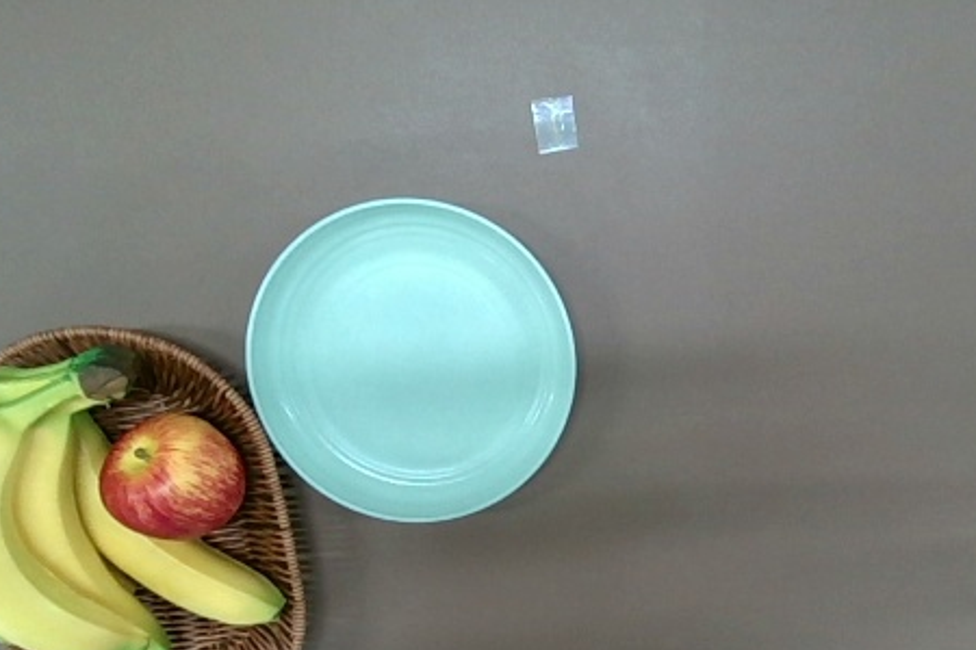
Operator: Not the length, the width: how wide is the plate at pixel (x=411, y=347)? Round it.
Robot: 20 cm.
